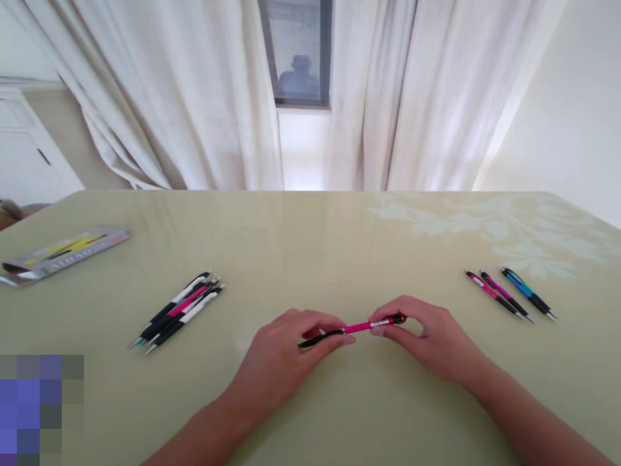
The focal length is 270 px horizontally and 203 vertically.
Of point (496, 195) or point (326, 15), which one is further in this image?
point (326, 15)

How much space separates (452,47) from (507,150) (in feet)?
2.652

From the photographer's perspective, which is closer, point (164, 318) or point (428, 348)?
point (428, 348)

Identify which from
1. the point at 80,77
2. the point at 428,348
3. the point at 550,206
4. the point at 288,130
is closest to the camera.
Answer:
the point at 428,348

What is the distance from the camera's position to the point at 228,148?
4.750 feet

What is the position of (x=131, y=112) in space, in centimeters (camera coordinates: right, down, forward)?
(-72.4, -66.6, 123.1)

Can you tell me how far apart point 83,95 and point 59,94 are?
0.211 feet

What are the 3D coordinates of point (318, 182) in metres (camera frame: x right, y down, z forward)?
(0.054, -0.410, 1.655)

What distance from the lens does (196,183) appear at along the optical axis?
1543 mm

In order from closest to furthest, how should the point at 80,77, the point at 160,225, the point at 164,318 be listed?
the point at 164,318
the point at 80,77
the point at 160,225

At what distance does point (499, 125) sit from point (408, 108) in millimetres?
576

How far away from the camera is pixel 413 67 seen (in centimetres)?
102.5

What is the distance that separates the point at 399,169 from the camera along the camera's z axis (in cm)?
150.7

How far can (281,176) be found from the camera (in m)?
1.632

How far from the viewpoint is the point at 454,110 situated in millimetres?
1231

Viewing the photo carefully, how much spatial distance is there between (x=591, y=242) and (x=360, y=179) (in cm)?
118.8

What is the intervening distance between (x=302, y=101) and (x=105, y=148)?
3.013ft

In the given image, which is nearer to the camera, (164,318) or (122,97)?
(164,318)

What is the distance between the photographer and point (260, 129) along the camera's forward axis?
132.0 cm

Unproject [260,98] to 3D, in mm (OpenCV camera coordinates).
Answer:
(-226, -809, 1216)

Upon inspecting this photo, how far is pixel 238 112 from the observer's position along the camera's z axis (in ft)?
4.023

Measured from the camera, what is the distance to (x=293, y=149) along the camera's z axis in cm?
148.1

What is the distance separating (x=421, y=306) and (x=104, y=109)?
4.713 feet
